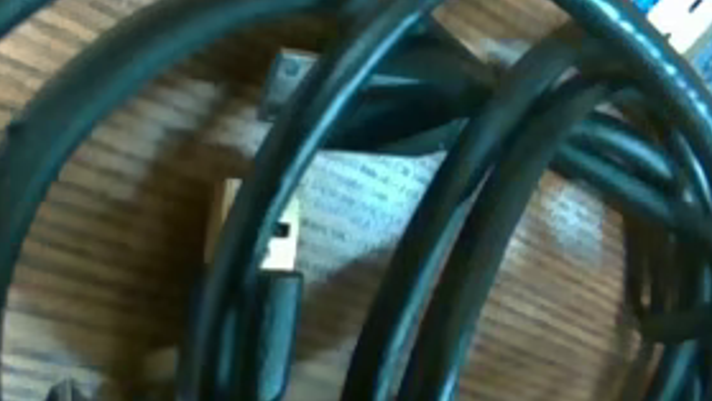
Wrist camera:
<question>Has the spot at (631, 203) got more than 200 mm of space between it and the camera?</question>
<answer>nope</answer>
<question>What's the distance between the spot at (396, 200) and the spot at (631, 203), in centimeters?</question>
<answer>4.2 cm</answer>
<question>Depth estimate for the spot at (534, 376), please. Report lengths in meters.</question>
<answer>0.166 m</answer>
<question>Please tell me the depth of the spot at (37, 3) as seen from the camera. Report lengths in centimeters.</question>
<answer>6.7 cm</answer>
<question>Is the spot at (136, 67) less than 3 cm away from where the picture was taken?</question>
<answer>nope</answer>
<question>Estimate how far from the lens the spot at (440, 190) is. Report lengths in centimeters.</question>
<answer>10.9 cm</answer>
